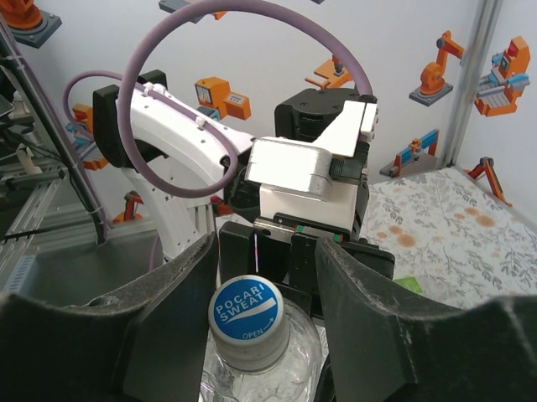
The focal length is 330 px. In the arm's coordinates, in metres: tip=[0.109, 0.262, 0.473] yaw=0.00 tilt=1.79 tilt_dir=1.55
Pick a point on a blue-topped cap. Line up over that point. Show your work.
Blue-topped cap: pixel (254, 322)
Where the gripper would land: below the image
Offset right in the image ≈ -0.003 m
Offset up in the image ≈ -0.040 m, after correcting for the viewing angle (in raw pixels, the point is above the landing spot)
Image right, in the arm's axes = (cos(yaw), sin(yaw)) = (cos(0.00), sin(0.00)) = (1.000, 0.000)
Image up, in the arm's axes = (-sin(yaw), cos(yaw)) = (0.000, 1.000)
Move = offset right * image right + offset up * image up = -0.003 * (1.000, 0.000) + (-0.040) * (0.000, 1.000) = (-0.003, -0.040) m
Target = tip + move = (0.109, 0.262) + (-0.003, -0.040) = (0.106, 0.222) m
Distance to move = sqrt((-0.003)^2 + (-0.040)^2) = 0.040 m
Lined up before moving (within 0.02 m)? 0.040 >= 0.02, so no
